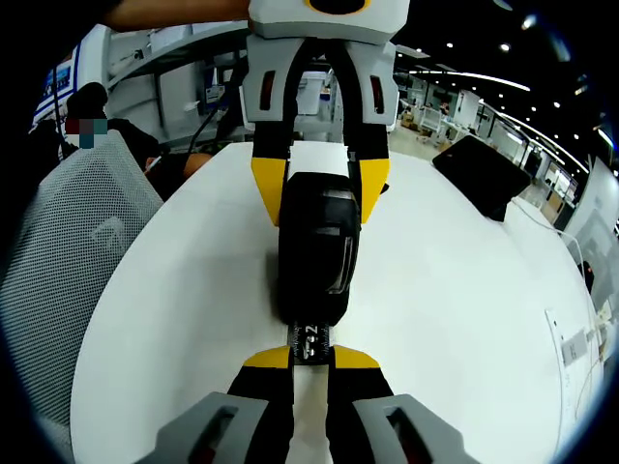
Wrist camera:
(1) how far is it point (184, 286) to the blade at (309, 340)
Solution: 0.123 m.
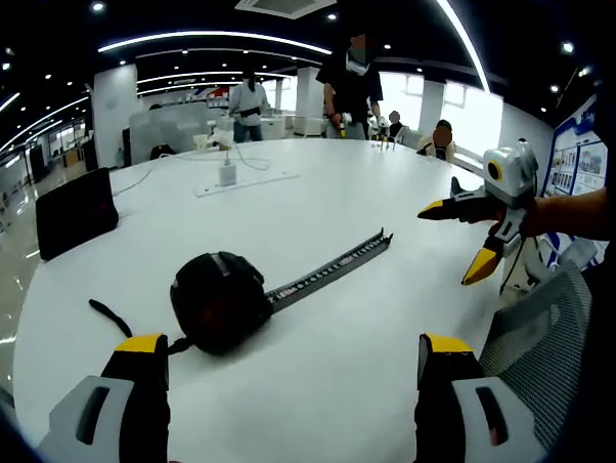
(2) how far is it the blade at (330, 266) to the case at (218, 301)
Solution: 0.174 m.
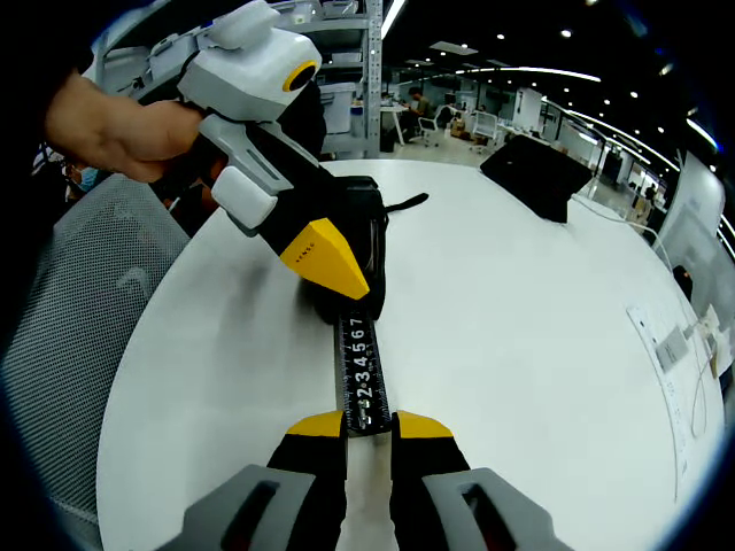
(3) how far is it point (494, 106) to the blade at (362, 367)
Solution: 6.254 m.
